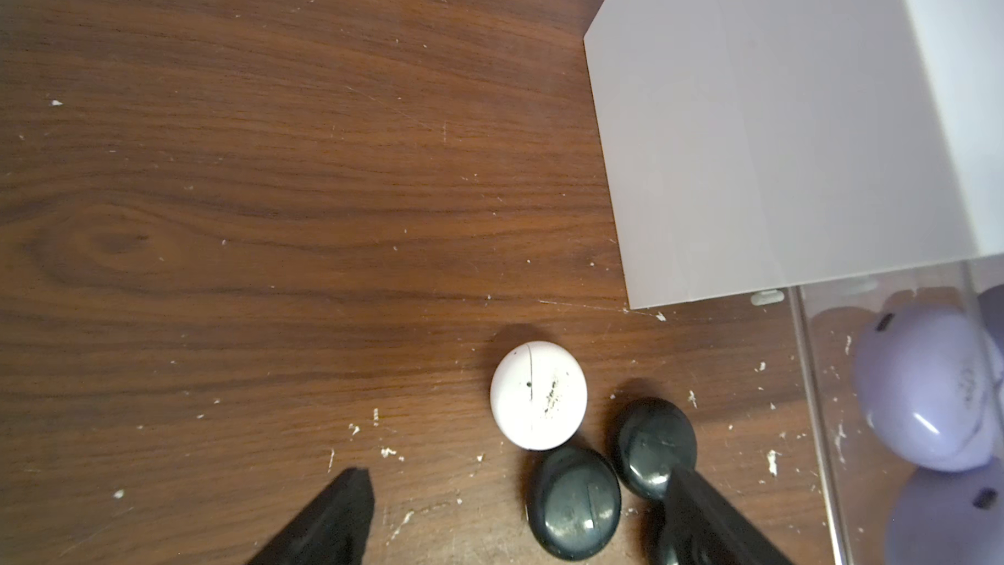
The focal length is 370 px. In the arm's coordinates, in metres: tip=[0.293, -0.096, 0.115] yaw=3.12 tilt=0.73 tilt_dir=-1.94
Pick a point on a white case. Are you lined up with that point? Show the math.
White case: pixel (538, 393)
Spot straight below the gripper: (457, 407)
Error right in the image ≈ 0.035 m
Error up in the image ≈ 0.008 m
Image right, in the arm's axes = (cos(yaw), sin(yaw)) = (cos(3.12), sin(3.12)) = (-1.000, 0.022)
Image up, in the arm's axes = (-sin(yaw), cos(yaw)) = (-0.022, -1.000)
Move = error right × image right + error up × image up = 0.035 × (-1.000, 0.022) + 0.008 × (-0.022, -1.000) = (-0.035, -0.007) m
New position = tip + move = (0.293, -0.096) + (-0.035, -0.007) = (0.258, -0.103) m
Distance to move = √((-0.035)² + (-0.007)²) = 0.036 m
Lined up (within 0.02 m)? 0.036 ≥ 0.02, so no
